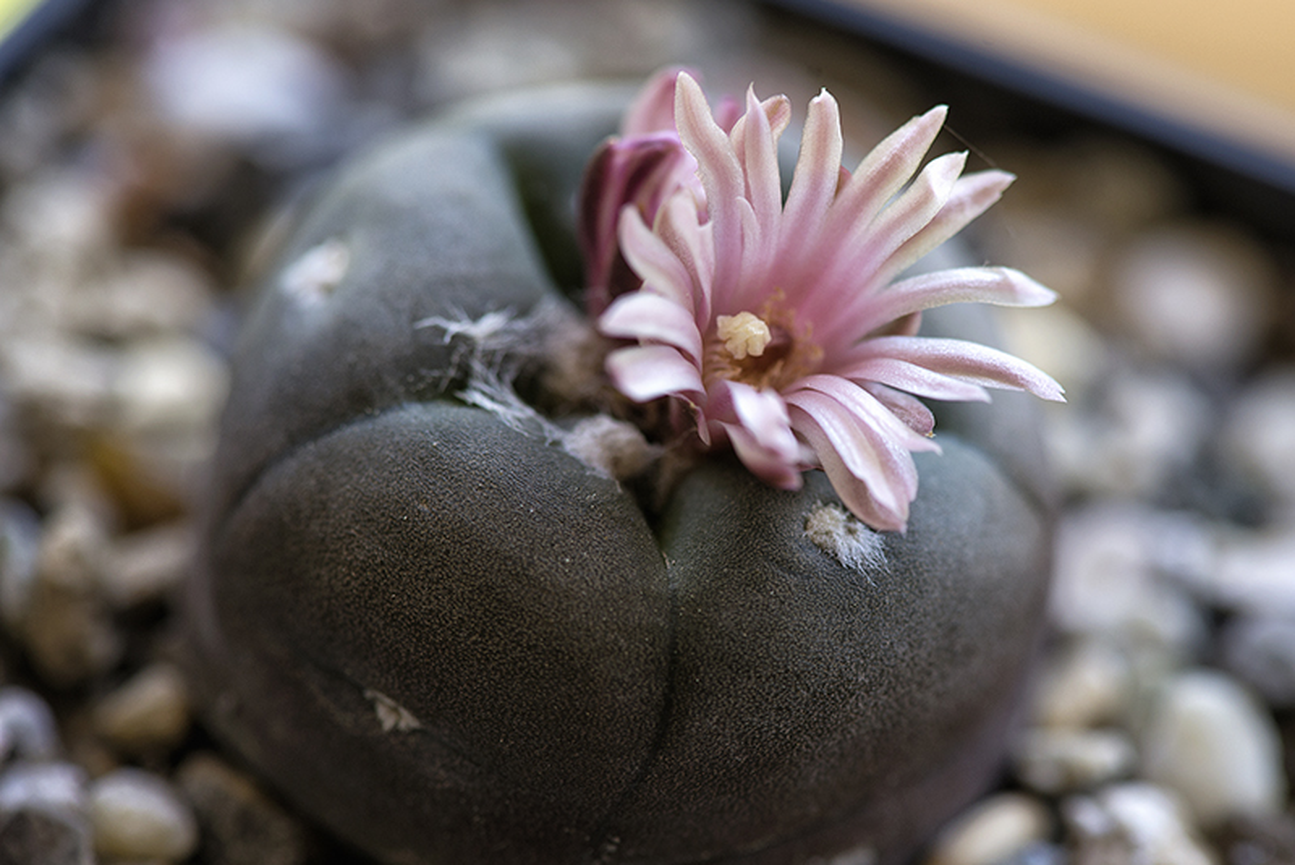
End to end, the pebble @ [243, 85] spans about 0.6 inches.
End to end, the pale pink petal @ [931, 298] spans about 0.4 inches.
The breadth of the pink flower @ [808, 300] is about 0.8 inches.
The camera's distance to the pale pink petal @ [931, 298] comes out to 3.3 inches.
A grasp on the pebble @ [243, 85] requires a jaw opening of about 0.4 inches.
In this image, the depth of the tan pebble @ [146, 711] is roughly 4.2 inches.
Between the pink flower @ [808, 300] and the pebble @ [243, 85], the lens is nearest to the pink flower.
